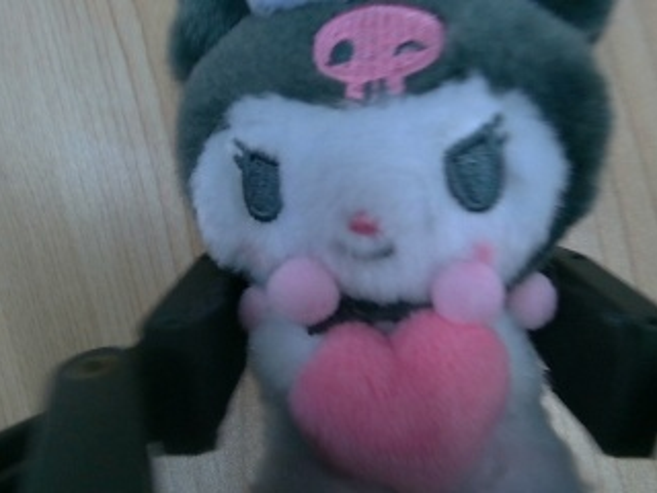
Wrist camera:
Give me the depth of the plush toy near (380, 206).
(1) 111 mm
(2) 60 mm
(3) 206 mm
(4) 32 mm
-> (2)
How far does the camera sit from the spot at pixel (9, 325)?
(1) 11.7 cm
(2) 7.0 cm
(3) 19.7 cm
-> (1)
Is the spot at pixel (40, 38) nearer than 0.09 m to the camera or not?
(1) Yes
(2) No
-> (2)
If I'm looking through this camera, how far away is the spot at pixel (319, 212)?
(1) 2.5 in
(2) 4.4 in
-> (1)
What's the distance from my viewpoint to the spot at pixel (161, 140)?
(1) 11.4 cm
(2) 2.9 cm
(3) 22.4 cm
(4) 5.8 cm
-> (1)
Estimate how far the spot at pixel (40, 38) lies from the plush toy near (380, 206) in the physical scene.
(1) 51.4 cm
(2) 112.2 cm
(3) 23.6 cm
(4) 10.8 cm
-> (4)
